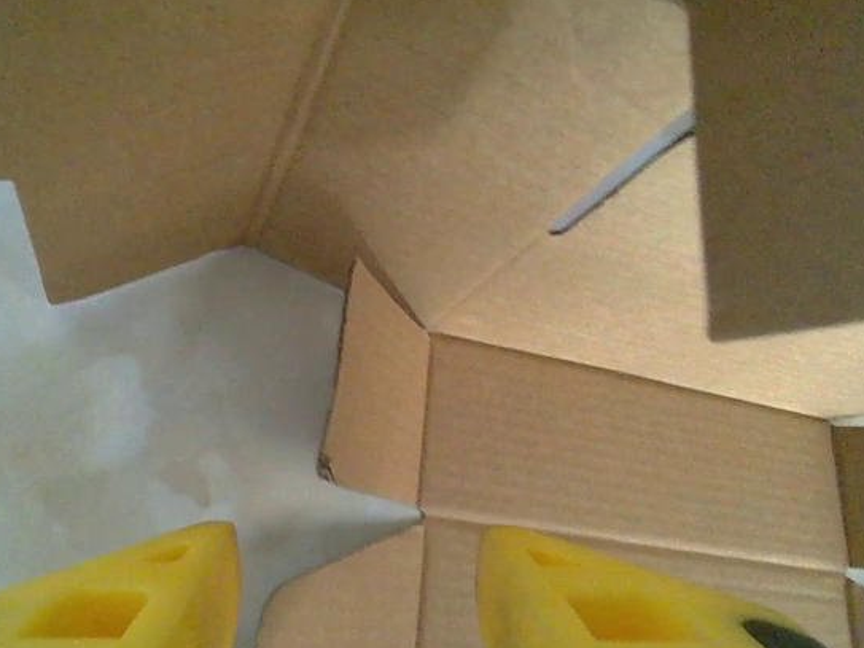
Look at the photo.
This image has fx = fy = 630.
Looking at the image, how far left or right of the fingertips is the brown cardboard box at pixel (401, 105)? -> Right 0.007 m
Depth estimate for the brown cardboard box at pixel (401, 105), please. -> About 0.104 m
